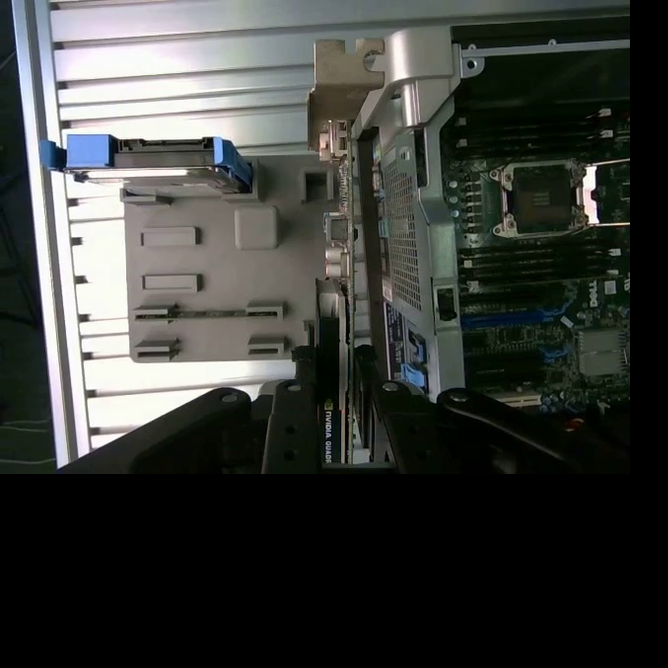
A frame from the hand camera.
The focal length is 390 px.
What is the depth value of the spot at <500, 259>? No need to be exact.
15in.
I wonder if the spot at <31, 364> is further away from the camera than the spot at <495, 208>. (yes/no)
Yes.
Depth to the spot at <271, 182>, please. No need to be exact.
16in.
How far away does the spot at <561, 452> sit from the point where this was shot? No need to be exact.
3in.
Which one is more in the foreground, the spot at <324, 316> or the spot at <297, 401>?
The spot at <297, 401>.
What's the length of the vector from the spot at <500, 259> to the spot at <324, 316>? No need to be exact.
12in.
